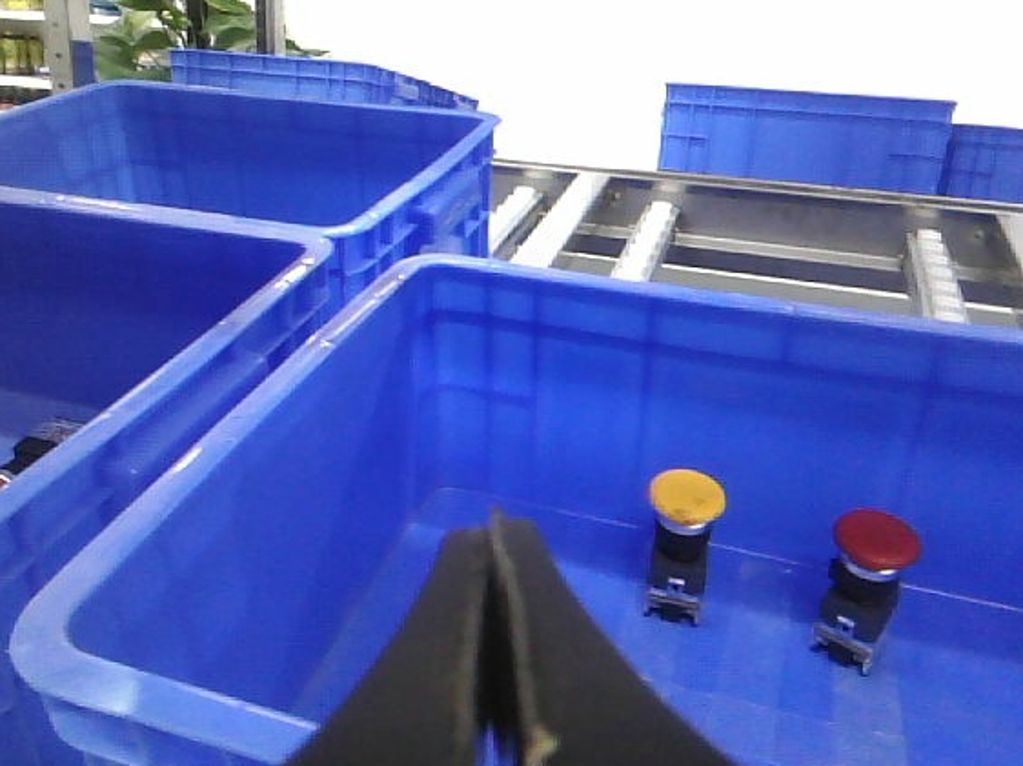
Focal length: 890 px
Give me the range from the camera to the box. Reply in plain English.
0.297 m, roughly.
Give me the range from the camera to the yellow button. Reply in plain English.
0.434 m, roughly.
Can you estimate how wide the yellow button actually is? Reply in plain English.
0.036 m or so.
